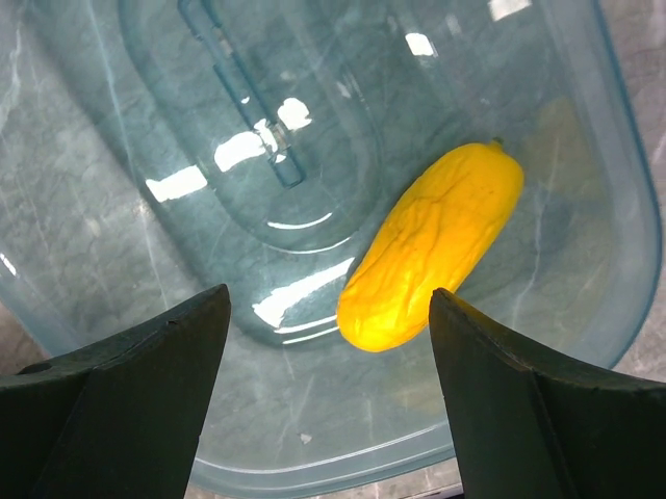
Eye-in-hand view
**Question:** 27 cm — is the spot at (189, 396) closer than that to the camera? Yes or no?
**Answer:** yes

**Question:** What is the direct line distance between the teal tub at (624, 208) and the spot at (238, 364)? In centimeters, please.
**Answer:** Close to 24.6 cm.

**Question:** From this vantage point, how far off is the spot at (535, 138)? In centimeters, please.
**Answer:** Looks like 20.5 cm.

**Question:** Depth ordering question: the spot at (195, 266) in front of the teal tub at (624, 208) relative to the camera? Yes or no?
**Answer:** no

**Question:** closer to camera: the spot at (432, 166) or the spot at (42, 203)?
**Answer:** The spot at (432, 166) sits closer.

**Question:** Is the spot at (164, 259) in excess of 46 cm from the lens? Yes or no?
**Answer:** no

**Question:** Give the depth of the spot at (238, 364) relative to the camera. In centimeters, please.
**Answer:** Estimated at 27.3 cm.

